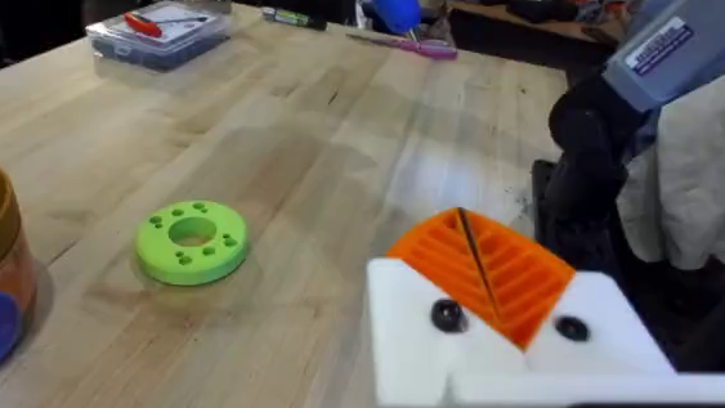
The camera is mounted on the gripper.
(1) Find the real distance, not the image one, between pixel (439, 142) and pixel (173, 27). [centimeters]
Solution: About 43.8 cm.
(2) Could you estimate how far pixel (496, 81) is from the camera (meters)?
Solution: About 0.802 m.
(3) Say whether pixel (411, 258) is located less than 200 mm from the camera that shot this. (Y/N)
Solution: Y.
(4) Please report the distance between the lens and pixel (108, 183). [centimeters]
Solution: About 44.5 cm.
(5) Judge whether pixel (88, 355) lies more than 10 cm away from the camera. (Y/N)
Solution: Y.
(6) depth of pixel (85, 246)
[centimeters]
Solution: About 37.7 cm.
